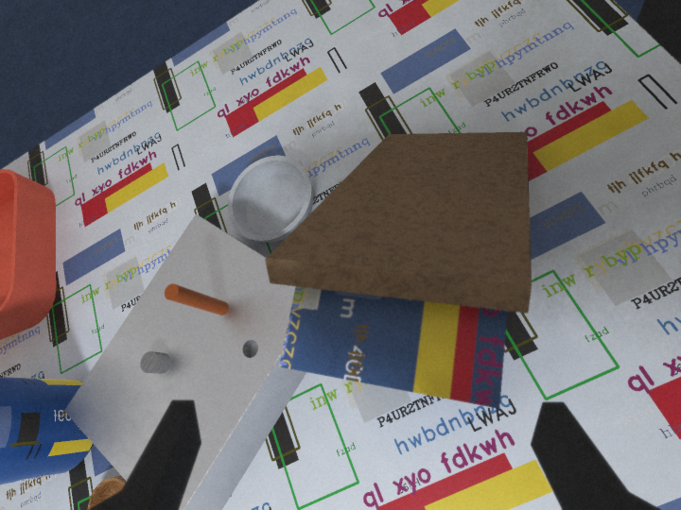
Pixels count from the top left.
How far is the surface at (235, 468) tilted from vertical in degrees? ~0°
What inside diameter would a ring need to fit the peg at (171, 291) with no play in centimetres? ~0.9 centimetres
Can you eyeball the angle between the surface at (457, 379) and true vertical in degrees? ~90°
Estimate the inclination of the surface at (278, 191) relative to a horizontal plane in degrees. ~0°
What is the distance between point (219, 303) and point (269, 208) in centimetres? ~11.3 centimetres
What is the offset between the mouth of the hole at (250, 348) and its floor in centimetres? ~0.9 centimetres
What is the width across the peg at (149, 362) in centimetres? ~1.4 centimetres
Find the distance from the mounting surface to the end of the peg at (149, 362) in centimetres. ~1.3 centimetres
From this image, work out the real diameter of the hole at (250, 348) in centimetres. ~1.1 centimetres
